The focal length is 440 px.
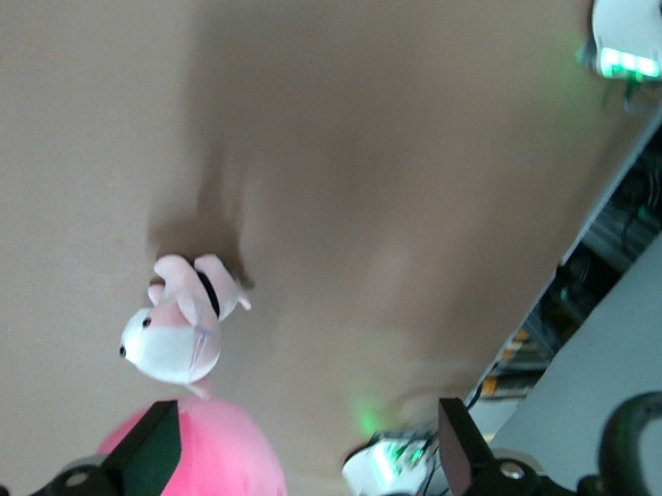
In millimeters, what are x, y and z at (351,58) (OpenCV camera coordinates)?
(24, -227, 522)

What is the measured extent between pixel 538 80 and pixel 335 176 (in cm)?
31.3

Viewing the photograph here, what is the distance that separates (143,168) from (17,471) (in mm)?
667

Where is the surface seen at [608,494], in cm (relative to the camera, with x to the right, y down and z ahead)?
(5.8, 5.2, 9.1)

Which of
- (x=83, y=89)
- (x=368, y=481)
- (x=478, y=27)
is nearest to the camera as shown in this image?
(x=83, y=89)

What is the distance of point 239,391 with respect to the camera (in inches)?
32.77

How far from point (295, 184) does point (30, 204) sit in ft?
1.06

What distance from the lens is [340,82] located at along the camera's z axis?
1.757 feet

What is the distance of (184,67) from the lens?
0.48 meters

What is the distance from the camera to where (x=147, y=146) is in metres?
0.52

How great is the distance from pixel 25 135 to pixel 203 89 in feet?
0.66

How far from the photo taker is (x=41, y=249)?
0.56 m

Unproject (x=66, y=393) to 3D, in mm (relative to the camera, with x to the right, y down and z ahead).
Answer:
(-435, 239, 724)

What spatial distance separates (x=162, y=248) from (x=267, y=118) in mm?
233

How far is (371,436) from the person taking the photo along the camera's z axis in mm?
1061

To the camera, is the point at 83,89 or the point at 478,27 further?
the point at 478,27

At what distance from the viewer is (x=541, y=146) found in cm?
67.1

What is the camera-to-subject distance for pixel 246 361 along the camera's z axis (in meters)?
0.79

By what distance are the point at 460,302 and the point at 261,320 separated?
38.1 centimetres

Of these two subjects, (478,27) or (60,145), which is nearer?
(60,145)

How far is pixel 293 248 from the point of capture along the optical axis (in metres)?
0.67

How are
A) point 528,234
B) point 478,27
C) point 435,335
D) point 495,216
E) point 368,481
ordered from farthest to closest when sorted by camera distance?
point 368,481 > point 435,335 > point 528,234 > point 495,216 > point 478,27

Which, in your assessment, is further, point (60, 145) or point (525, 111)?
point (525, 111)
